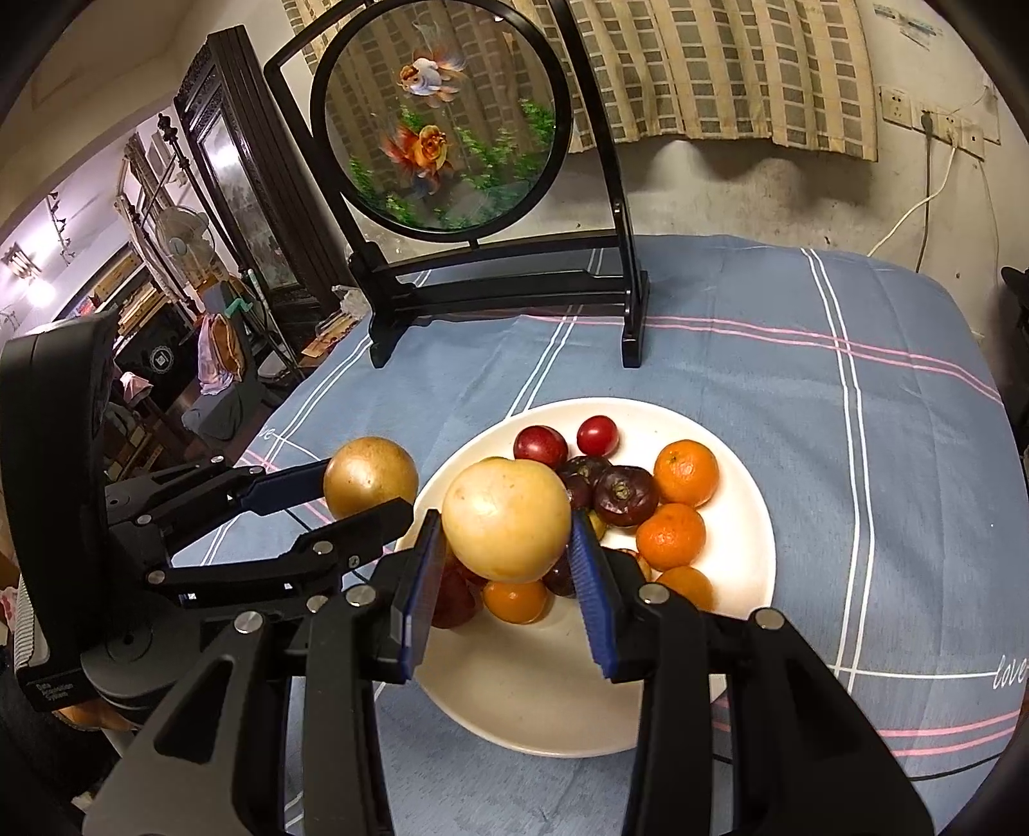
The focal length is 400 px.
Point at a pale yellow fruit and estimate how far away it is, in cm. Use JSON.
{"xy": [505, 509], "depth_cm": 10.5}
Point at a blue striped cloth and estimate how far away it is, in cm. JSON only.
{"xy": [841, 373], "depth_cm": 25.6}
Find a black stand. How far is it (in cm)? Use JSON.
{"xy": [398, 303], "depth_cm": 53.0}
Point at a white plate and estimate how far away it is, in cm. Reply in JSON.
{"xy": [530, 689], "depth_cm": 20.3}
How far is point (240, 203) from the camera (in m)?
1.199
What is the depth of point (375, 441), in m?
0.170
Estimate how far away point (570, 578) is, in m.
0.224
